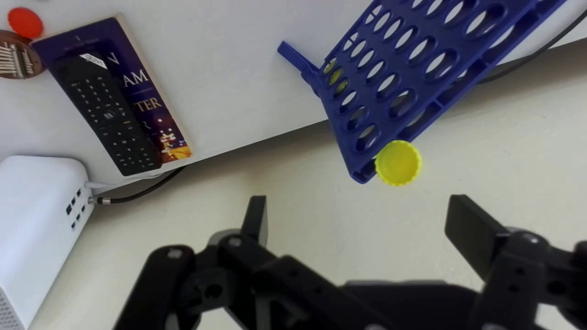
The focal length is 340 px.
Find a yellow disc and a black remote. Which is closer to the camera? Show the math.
Yellow disc: pixel (398, 163), depth ≈ 23.1 cm
Black remote: pixel (108, 114), depth ≈ 39.7 cm
Comparison: 23.1 < 39.7
Closer to the camera: yellow disc
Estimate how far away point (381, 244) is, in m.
0.37
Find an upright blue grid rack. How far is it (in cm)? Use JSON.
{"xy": [349, 137], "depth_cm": 27.0}
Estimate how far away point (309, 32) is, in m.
0.42
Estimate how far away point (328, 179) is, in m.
0.48
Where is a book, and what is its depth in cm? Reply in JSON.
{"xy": [137, 80], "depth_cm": 40.3}
